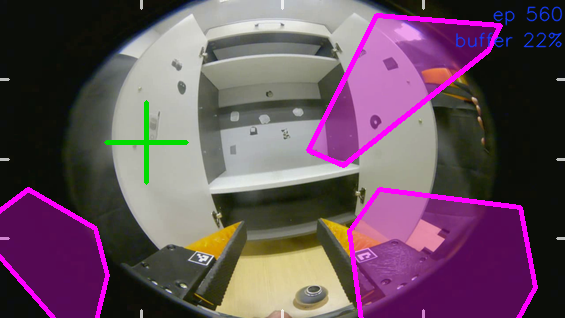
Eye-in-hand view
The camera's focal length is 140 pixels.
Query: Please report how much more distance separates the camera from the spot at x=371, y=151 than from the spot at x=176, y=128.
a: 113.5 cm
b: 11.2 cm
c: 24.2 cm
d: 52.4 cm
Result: b: 11.2 cm
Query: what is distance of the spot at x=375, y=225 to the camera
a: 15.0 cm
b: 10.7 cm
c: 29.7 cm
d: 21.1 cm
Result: c: 29.7 cm
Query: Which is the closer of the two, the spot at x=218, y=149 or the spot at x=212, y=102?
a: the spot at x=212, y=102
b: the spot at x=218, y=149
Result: a: the spot at x=212, y=102
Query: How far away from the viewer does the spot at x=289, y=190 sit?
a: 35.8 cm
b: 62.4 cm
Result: b: 62.4 cm
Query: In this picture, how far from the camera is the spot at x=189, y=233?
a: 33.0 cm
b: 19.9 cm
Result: b: 19.9 cm
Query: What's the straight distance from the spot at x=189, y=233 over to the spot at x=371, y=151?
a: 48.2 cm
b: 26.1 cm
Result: a: 48.2 cm
